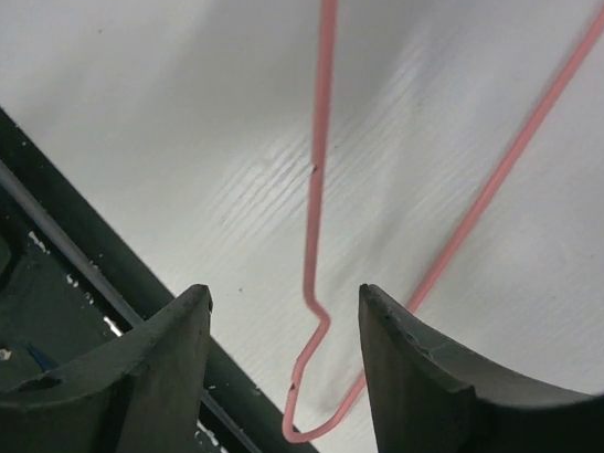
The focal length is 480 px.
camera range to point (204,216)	9 in
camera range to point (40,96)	10 in
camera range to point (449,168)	8 in
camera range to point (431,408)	3 in
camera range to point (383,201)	8 in
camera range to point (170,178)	9 in
